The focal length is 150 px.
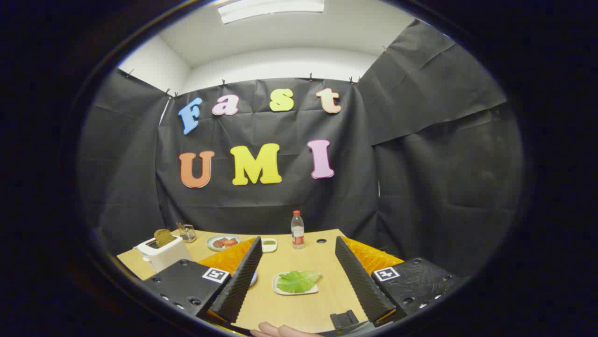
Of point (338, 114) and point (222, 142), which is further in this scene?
point (338, 114)

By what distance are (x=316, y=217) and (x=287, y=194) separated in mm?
289

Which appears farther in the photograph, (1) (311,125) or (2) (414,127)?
(1) (311,125)

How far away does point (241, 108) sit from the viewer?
1041 millimetres

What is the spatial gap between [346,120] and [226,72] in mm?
1323

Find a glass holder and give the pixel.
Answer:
[188, 232]

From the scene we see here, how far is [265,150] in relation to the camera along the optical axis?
105.1 centimetres

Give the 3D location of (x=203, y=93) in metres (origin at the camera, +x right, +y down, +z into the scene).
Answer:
(-0.932, -0.840, 0.969)

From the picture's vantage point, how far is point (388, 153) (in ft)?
3.02

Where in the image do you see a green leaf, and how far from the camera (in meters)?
[297,281], 0.349 meters

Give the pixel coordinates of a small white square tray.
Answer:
[276,289]

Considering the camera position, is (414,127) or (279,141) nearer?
(414,127)

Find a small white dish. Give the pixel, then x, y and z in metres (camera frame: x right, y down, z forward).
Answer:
(268, 244), at (-0.181, 0.437, 0.691)

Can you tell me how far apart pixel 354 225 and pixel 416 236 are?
1.673 ft

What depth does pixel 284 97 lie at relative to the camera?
109.6 cm

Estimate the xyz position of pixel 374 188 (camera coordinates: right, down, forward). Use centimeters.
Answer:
(55.3, 14.5, 106.6)

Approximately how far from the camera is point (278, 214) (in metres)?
1.00

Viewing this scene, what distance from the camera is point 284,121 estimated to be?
1.09 m

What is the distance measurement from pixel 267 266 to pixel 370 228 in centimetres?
89.1

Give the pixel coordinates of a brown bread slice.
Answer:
[163, 237]

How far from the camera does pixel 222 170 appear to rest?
99.0 cm

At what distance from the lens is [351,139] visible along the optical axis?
1.11m

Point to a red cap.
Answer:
[296, 213]
